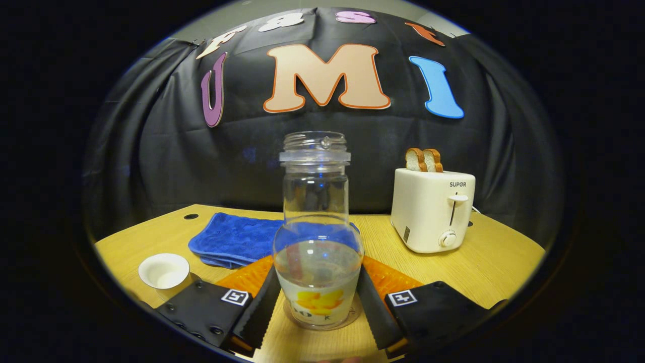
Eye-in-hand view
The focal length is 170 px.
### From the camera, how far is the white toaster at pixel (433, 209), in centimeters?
21.9

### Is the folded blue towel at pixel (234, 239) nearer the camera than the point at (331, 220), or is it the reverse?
point at (331, 220)

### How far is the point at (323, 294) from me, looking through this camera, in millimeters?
83

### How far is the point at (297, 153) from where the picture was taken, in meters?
0.090

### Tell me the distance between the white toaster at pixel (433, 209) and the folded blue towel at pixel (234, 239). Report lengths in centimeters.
37.0

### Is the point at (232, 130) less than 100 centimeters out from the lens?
yes

